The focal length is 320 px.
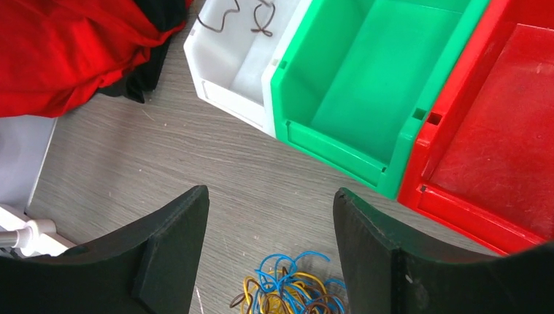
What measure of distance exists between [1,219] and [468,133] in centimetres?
72.8

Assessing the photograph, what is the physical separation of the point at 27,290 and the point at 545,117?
0.978ft

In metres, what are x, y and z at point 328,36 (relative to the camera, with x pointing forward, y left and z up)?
(0.274, -0.044, 0.105)

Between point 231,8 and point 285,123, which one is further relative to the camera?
point 231,8

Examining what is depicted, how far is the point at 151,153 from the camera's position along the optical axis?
43.0 cm

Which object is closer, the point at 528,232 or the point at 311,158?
the point at 528,232

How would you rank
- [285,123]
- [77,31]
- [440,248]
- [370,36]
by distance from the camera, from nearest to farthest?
[440,248]
[285,123]
[370,36]
[77,31]

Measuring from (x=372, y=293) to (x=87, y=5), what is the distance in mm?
441

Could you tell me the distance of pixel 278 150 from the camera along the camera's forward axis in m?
0.333

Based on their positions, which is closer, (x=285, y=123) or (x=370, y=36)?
(x=285, y=123)

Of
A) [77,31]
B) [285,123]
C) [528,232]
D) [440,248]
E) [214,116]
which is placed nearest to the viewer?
[440,248]

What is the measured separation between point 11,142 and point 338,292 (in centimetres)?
65.7

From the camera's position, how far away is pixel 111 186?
0.459 metres

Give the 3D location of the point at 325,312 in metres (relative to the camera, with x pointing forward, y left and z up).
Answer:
(0.252, -0.039, -0.124)

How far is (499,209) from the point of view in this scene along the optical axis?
230mm

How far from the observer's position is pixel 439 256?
6.7 cm

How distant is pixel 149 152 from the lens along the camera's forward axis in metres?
0.432

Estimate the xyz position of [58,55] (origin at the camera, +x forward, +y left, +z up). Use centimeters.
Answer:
(44.1, 31.0, 14.4)

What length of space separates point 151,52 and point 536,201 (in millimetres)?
483

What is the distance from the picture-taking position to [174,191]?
39.5 centimetres

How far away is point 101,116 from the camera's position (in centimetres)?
50.6

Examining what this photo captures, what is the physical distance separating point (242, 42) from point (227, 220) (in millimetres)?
204

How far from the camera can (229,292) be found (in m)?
0.329
